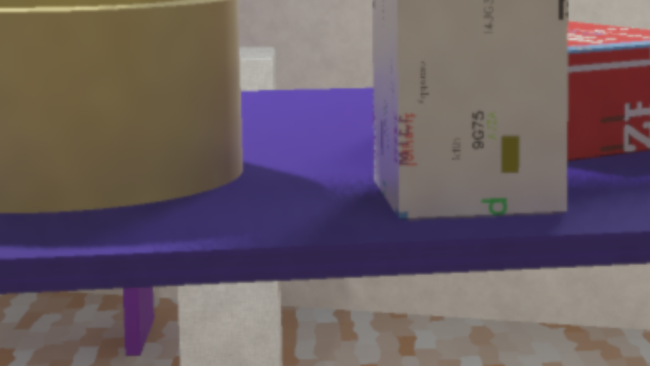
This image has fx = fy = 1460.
Input: The point at (585, 29) closer than the point at (128, 207)? Write 1 for yes and 0 for no.
Output: 0
Input: What's the z-distance of the point at (562, 235) from the camera?
Output: Measured from the camera, the point at (562, 235) is 32.3 cm away.
Input: camera distance: the point at (108, 72) less than the point at (576, 147)? Write 1 for yes and 0 for no.
Output: 1
Input: If I'm looking through this camera, how far away is the point at (477, 192)?
Output: The estimated depth of the point at (477, 192) from the camera is 34.1 cm.
Input: Please report the distance between the lens and the point at (637, 232).
Output: In camera coordinates, the point at (637, 232) has a depth of 32.5 cm.
